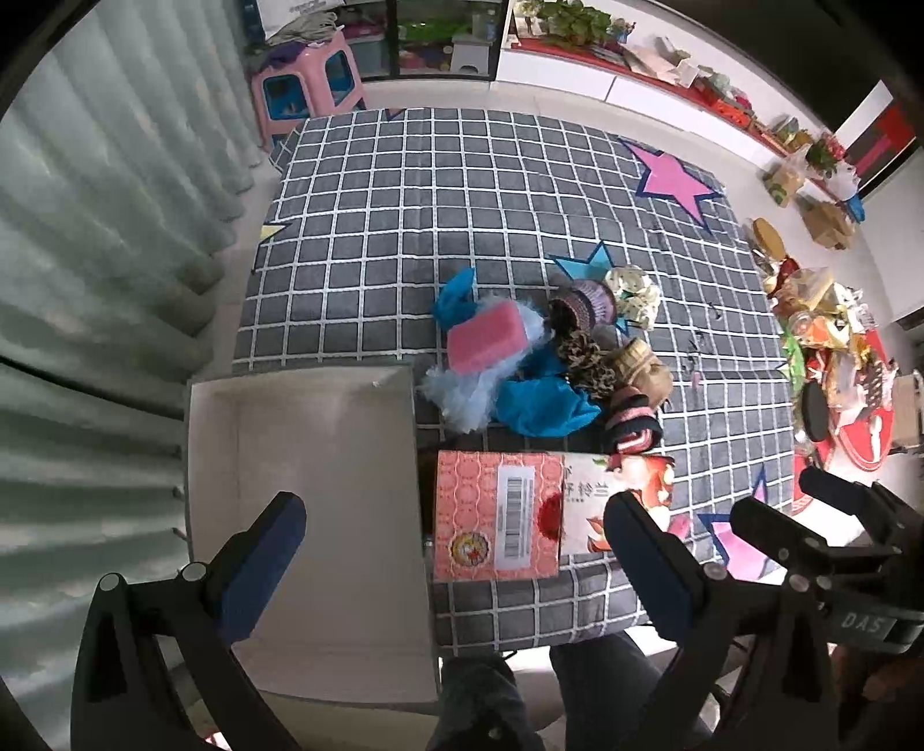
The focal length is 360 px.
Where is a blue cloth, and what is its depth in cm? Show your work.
Position in the image: (540, 408)
Edge pixels: (495, 407), (599, 407)
Size in pixels = 599 - 495 = 104 px
Actual size ≈ 9.1 cm
Distance from the camera = focal length * actual size / size in pixels = 360 * 9.1 / 104 = 31.5 cm
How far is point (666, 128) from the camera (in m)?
1.24
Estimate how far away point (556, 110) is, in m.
1.20
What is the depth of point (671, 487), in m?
0.29
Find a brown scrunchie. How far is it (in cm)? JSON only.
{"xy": [582, 356], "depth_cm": 29.2}
